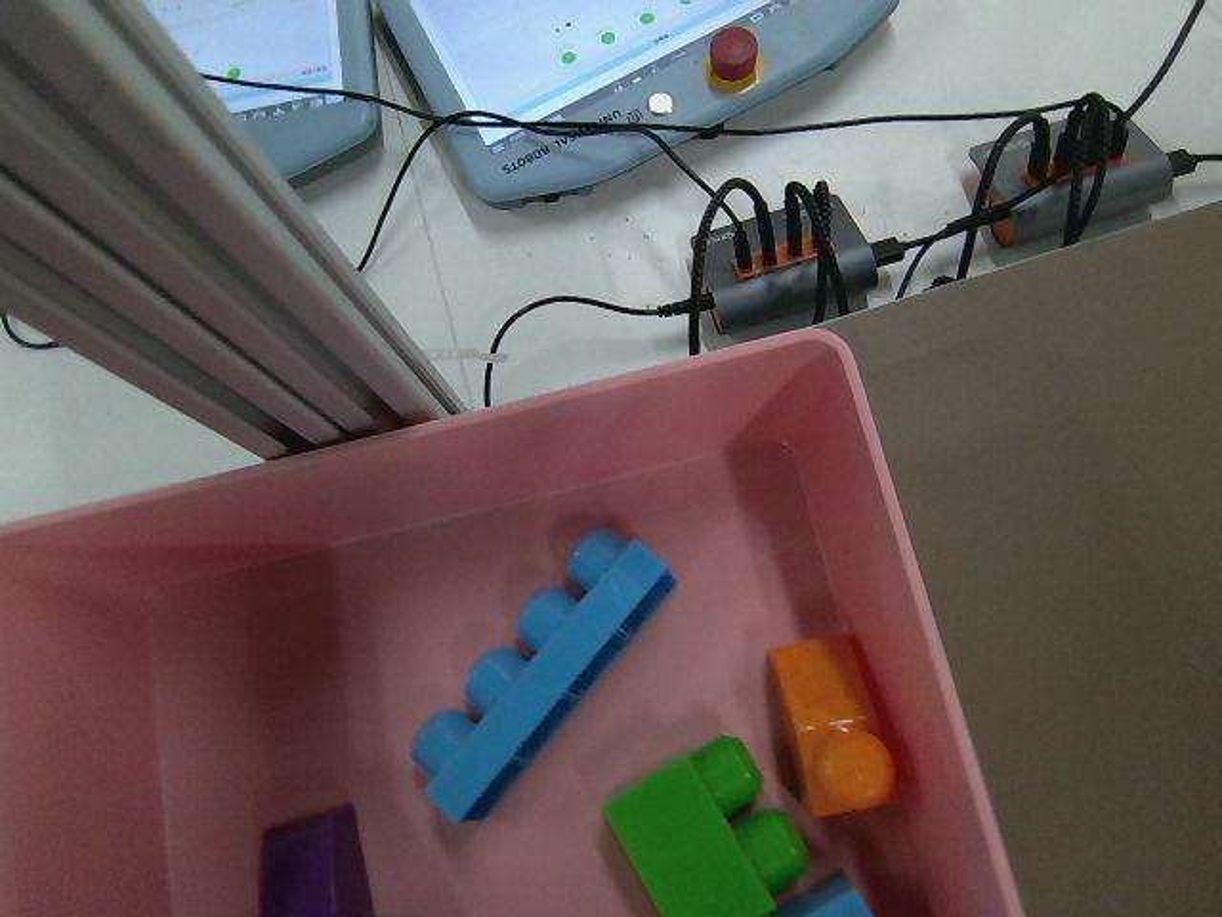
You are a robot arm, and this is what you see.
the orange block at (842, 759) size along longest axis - 3 in
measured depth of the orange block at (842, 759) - 12 in
